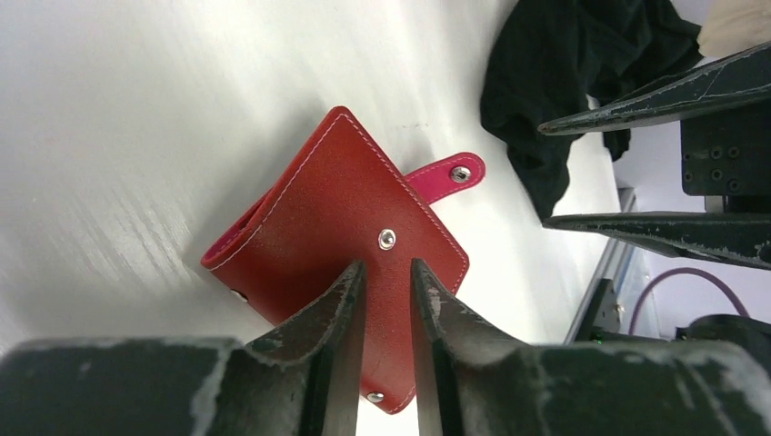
### Align with the red card holder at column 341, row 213: left or right?
left

### In the photo, does the metal stud at column 461, row 173 appear to the left of the hand? Yes or no?
no

### from the fingertips, is the black cloth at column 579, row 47 under 40 cm away
Yes or no?
yes

### Tell me the distance from the viewpoint to the red card holder.
14.4 cm

